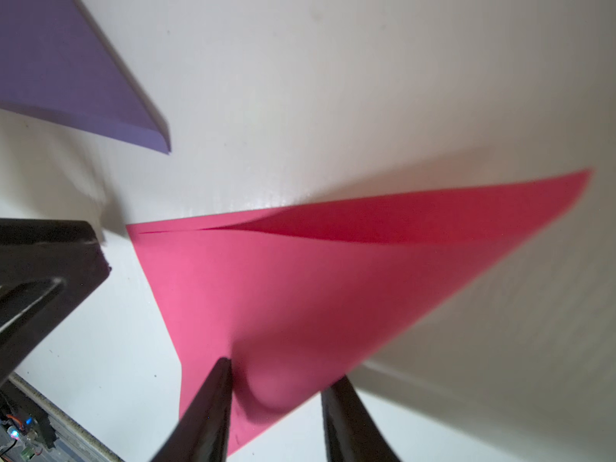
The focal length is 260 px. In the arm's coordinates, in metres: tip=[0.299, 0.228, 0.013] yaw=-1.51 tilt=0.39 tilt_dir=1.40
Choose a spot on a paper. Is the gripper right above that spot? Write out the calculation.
Paper: pixel (286, 289)
Spot straight below the gripper: (273, 374)
Gap right in the picture ≈ 0.004 m
Gap up in the picture ≈ 0.035 m
Picture right, in the arm's axes = (cos(yaw), sin(yaw)) = (cos(-1.51), sin(-1.51)) = (0.061, -0.998)
Picture up, in the arm's axes = (-sin(yaw), cos(yaw)) = (0.998, 0.061)
Move = gap right × picture right + gap up × picture up = 0.004 × (0.061, -0.998) + 0.035 × (0.998, 0.061) = (0.035, -0.002) m
Goal = tip + move = (0.299, 0.228) + (0.035, -0.002) = (0.334, 0.226) m
Length of the move = √(0.035² + (-0.002)²) = 0.035 m
Lined up (within 0.02 m)? 0.035 ≥ 0.02, so no
